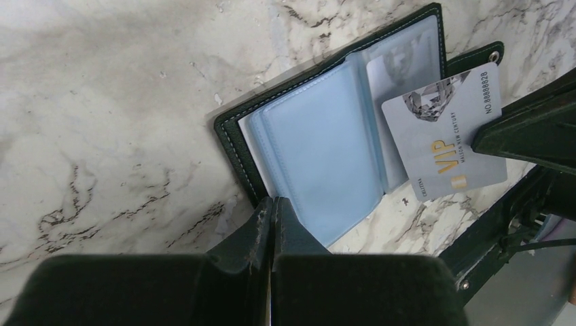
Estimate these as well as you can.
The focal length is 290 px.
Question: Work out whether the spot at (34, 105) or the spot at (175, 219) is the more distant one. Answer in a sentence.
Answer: Of the spot at (34, 105) and the spot at (175, 219), the one with the larger depth is the spot at (175, 219).

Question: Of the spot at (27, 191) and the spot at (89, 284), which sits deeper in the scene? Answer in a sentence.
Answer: Between the spot at (89, 284) and the spot at (27, 191), the one that lies farther from the camera is the spot at (27, 191).

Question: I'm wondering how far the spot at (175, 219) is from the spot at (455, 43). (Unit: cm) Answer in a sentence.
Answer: A string stretched from the spot at (455, 43) to the spot at (175, 219) would measure 21.3 centimetres.

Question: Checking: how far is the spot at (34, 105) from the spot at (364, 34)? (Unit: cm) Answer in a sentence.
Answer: The estimated distance from the spot at (364, 34) to the spot at (34, 105) is 14.9 centimetres.

